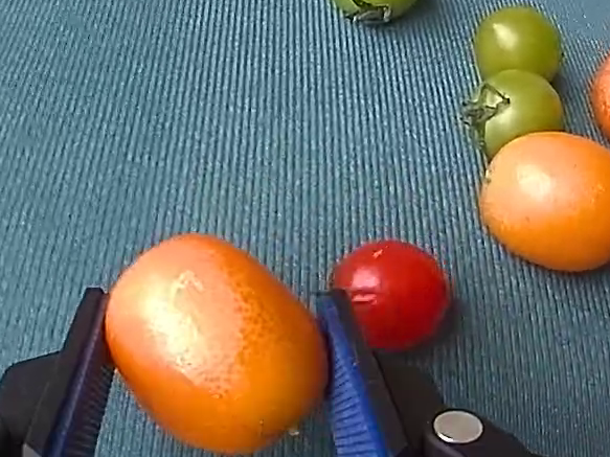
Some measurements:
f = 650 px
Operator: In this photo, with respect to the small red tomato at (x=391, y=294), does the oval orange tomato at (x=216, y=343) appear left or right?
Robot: left
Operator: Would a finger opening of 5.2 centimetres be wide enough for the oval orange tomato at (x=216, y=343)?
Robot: Yes.
